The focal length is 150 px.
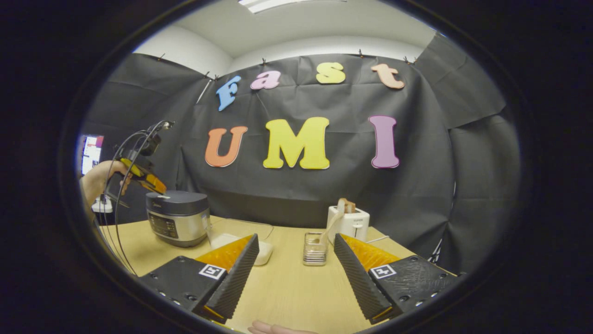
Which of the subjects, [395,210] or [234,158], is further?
[234,158]

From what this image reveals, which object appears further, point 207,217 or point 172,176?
point 172,176

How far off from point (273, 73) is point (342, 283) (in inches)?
53.66

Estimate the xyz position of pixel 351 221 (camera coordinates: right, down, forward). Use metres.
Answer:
(0.196, 0.157, 0.477)

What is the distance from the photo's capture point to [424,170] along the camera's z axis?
59.2 cm

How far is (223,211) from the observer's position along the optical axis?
0.863 meters

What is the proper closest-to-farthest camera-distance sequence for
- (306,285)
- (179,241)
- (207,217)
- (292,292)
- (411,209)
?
(292,292) → (306,285) → (179,241) → (207,217) → (411,209)

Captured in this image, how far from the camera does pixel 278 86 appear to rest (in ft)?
2.755

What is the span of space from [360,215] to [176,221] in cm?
63.2

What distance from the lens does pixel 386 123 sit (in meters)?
0.629

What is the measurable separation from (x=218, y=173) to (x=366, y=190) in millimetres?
847

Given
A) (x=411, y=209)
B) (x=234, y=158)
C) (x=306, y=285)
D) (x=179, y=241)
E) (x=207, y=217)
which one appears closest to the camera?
(x=306, y=285)

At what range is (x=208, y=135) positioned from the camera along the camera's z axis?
3.089 ft

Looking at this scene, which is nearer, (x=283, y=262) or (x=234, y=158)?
(x=283, y=262)

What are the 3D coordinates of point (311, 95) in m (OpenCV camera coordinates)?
(0.102, -0.579, 0.776)

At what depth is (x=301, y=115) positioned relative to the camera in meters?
0.774

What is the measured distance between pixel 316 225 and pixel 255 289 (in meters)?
0.541

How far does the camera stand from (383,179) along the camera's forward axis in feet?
2.168

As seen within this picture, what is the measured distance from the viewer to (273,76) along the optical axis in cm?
86.0

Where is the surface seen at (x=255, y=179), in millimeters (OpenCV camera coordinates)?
(-208, -12, 809)

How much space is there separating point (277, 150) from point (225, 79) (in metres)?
1.039

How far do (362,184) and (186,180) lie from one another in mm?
1178

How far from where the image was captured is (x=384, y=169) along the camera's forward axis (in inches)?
25.65
